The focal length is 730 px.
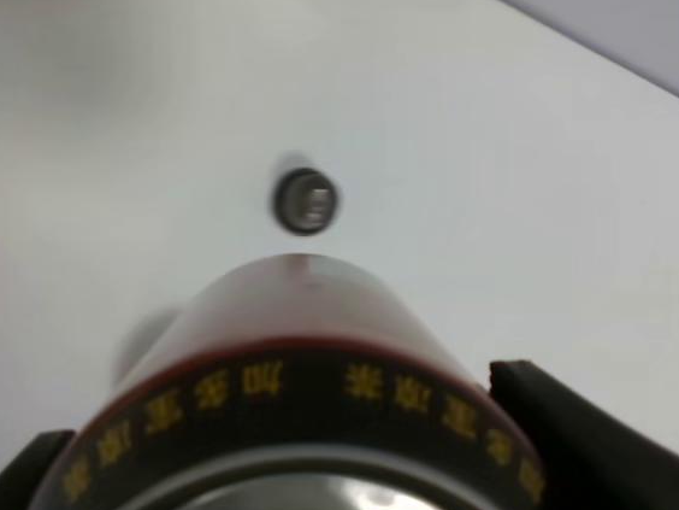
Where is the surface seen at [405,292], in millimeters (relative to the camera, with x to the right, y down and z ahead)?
(35, 20, 395)

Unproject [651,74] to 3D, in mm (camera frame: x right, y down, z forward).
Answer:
(188, -109, 446)

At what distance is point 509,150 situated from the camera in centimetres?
41.6

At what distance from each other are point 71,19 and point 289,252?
151 millimetres

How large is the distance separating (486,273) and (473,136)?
7.6 cm

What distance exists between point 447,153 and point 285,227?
0.100 meters

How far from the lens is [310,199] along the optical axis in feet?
1.229

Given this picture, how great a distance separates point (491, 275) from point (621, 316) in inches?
3.55

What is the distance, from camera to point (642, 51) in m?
0.434

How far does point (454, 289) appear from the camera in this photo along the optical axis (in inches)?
15.92

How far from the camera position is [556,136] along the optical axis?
1.395 ft

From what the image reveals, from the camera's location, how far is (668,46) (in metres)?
0.428

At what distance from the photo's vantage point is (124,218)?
1.163ft

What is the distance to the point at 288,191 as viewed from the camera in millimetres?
374

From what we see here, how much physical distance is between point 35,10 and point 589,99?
11.84 inches

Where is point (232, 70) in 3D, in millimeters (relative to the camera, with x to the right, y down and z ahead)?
(-53, -92, 369)

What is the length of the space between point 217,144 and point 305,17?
81mm

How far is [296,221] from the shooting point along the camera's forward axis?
1.224ft
